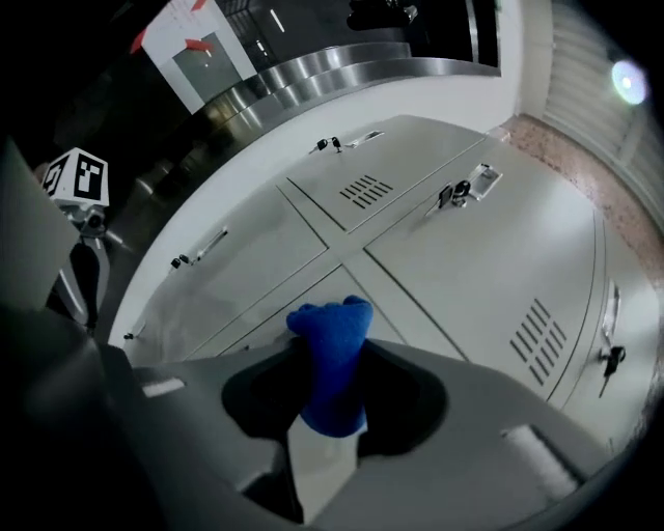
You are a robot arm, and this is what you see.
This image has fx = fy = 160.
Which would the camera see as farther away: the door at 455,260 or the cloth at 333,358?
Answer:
The door
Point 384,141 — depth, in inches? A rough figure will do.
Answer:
Approximately 12 inches
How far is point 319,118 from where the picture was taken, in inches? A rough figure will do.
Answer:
Approximately 13 inches
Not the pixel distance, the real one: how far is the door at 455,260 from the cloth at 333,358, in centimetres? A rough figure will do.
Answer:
Approximately 15 centimetres
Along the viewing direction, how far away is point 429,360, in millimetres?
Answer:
Approximately 62 millimetres
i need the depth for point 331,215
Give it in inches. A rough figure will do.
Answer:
Approximately 9 inches
